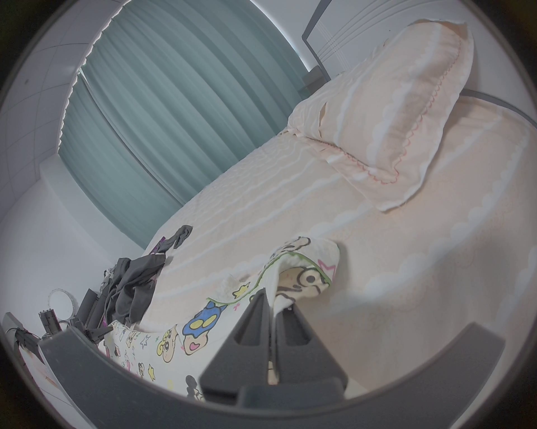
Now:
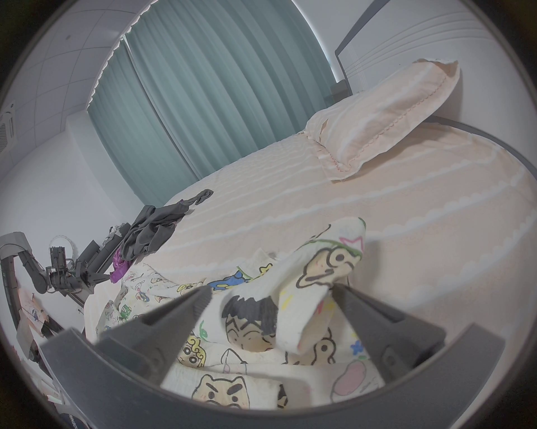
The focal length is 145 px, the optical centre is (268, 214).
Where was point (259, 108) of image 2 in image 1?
[230, 116]
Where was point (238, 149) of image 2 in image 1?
[217, 165]
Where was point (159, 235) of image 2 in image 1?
[137, 301]
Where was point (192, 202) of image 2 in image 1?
[171, 245]
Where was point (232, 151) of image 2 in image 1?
[211, 168]
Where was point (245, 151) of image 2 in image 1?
[225, 165]
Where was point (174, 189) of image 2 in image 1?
[160, 220]
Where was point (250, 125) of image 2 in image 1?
[224, 136]
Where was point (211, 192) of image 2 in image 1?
[190, 228]
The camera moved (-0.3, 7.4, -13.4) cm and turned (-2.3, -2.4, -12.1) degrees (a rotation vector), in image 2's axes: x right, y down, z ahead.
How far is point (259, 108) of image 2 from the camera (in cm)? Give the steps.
In image 1: (230, 116)
Lens distortion: too large to triangulate
Depth by eye ≈ 115.0 cm
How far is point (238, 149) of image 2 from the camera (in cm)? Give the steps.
In image 1: (217, 165)
Lens distortion: small
Corrected for the turn = (217, 165) rotated by (2.3, 2.4, 12.1) degrees = (235, 150)
Disparity in x = 235 - 238 = -3 px, too small to triangulate
Depth by eye ≈ 141.2 cm
